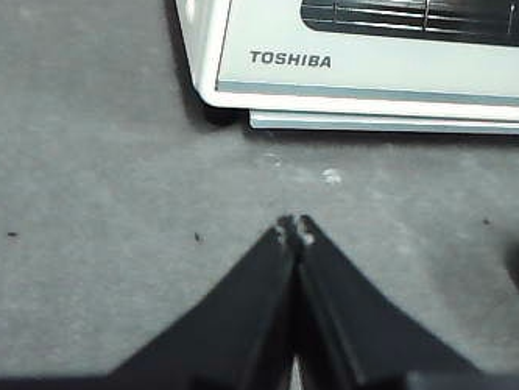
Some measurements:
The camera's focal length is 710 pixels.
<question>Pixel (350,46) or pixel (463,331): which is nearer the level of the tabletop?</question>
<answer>Pixel (463,331).</answer>
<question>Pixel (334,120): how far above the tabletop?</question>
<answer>21 mm.</answer>
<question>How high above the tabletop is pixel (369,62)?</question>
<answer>55 mm.</answer>
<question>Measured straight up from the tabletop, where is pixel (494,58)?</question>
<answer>62 mm.</answer>
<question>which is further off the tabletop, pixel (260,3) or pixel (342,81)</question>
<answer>Pixel (260,3).</answer>
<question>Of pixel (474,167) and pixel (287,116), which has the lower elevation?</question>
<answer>Pixel (474,167).</answer>
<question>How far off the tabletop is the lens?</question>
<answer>214 mm.</answer>
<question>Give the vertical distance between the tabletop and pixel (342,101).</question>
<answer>32 mm.</answer>
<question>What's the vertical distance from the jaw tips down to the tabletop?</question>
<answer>125 mm.</answer>
